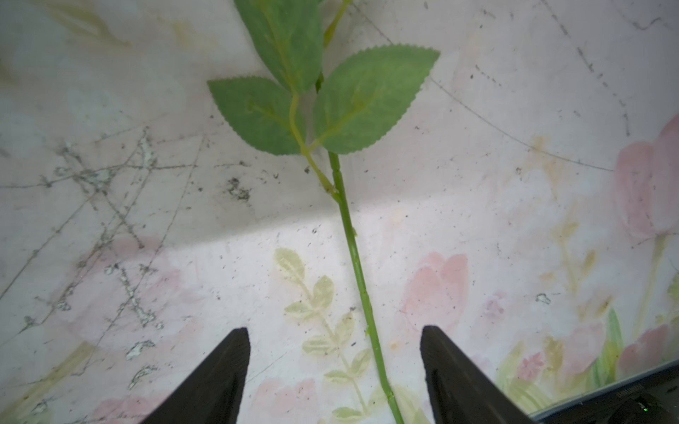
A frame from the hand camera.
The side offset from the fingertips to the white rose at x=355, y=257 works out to 1.3 centimeters to the right.
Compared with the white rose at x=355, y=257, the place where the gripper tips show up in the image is lower.
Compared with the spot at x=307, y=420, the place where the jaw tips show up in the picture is higher.
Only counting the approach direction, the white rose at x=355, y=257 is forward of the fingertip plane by 6.2 centimeters.
